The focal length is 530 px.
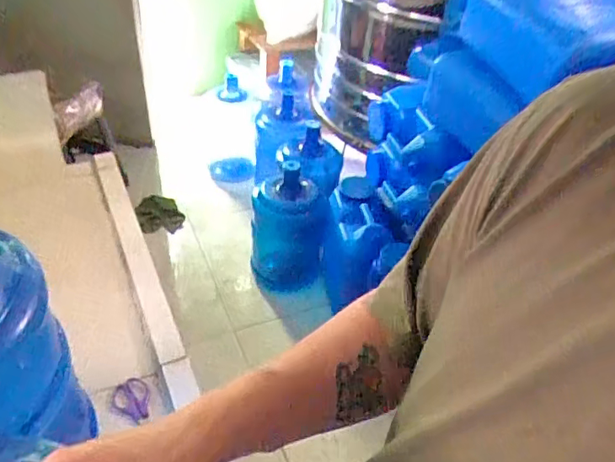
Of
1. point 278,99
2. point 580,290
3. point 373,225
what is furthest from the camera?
point 278,99

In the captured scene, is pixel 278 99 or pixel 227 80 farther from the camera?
pixel 278 99

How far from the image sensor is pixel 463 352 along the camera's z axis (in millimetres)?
262

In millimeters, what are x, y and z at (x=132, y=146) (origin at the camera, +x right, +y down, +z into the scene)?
(-812, -393, 2458)

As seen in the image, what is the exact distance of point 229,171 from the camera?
257.5cm

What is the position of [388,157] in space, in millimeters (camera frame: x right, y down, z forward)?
(245, -222, 1595)

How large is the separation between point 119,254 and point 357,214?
959mm

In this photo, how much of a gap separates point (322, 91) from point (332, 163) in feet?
2.012

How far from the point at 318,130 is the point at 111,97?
2.771 ft

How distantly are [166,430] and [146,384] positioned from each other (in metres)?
0.607

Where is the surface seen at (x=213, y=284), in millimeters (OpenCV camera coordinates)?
(-341, 194, 1923)

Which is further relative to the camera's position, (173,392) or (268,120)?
(268,120)

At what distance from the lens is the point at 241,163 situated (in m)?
2.624

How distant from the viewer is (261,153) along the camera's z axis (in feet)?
7.795

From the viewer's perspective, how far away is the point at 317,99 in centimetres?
267.8

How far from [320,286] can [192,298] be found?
0.511 m

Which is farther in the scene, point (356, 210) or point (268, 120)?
point (268, 120)

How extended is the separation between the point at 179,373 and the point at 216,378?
4.152ft

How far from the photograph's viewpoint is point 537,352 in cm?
22.2

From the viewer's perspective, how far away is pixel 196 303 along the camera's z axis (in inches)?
76.60

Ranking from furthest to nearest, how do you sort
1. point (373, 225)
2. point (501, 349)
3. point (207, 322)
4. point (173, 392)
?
1. point (207, 322)
2. point (373, 225)
3. point (173, 392)
4. point (501, 349)

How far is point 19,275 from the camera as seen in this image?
57.4cm

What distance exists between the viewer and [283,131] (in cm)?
235.4
